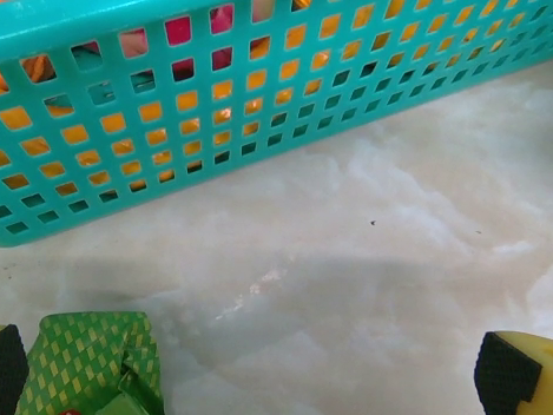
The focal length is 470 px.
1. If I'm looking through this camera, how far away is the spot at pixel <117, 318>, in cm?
13.6
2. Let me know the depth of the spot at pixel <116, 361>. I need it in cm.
12.9
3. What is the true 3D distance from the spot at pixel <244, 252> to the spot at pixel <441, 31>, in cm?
10.1
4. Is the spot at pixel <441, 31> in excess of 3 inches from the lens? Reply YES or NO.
YES
